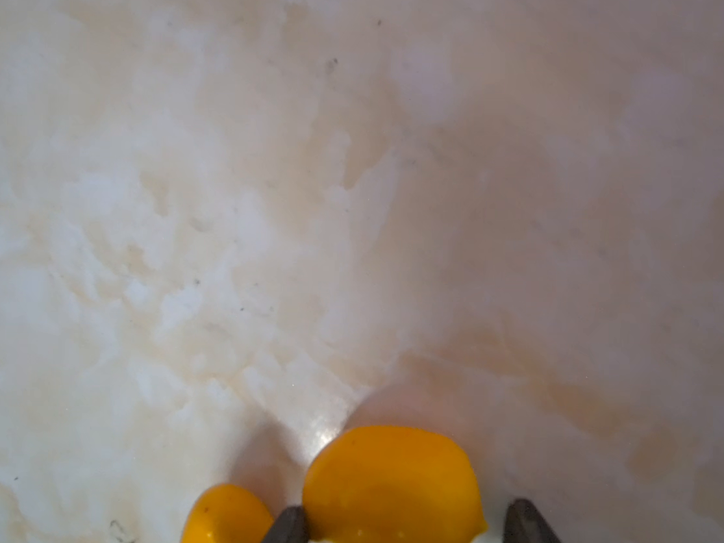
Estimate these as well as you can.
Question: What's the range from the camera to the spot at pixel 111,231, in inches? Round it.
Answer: 5 inches

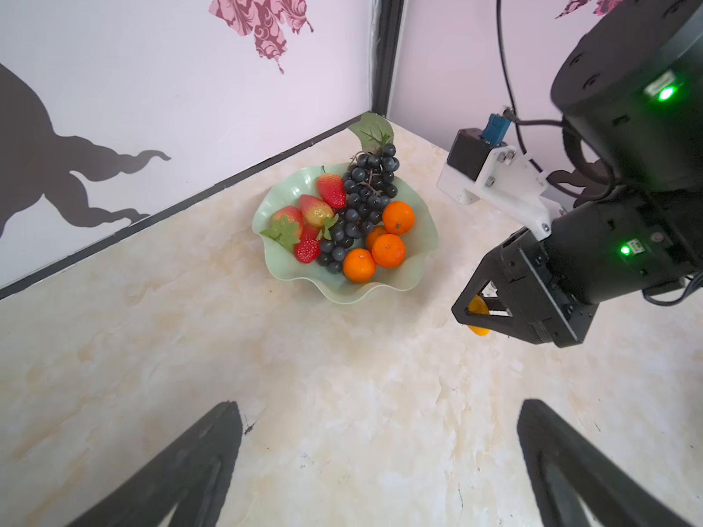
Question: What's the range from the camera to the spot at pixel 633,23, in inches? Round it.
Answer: 4 inches

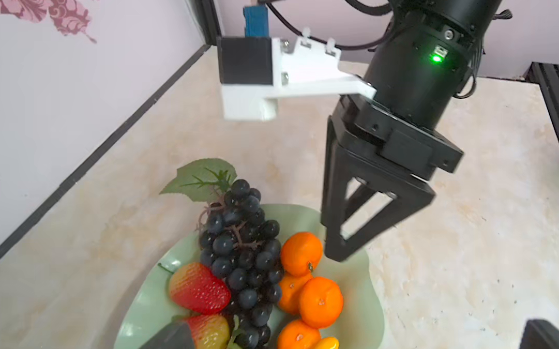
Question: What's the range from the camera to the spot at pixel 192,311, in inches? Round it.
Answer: 14 inches

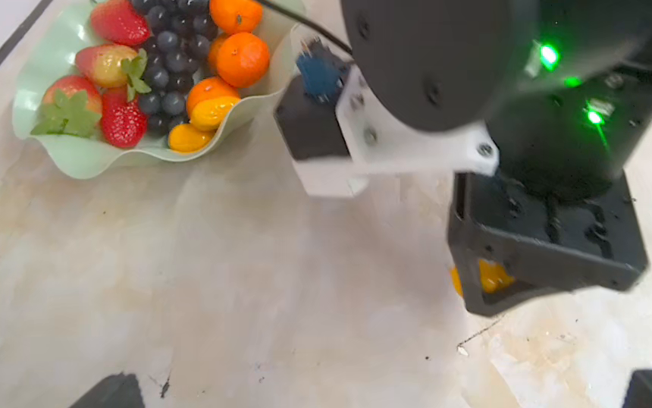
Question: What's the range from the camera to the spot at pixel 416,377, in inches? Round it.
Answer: 12 inches

